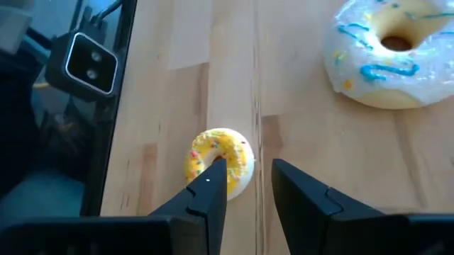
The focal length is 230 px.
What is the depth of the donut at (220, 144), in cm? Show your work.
Actual size ≈ 4.6 cm
Opposite edges: (191, 148), (252, 173)
Size in the image = √((252 − 191)² + (173 − 148)²) = 66 px
Depth = focal length × actual size / size in the image = 230 × 4.6 / 66 = 16.0 cm
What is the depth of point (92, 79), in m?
0.21
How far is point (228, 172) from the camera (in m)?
0.15
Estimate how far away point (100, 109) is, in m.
0.23
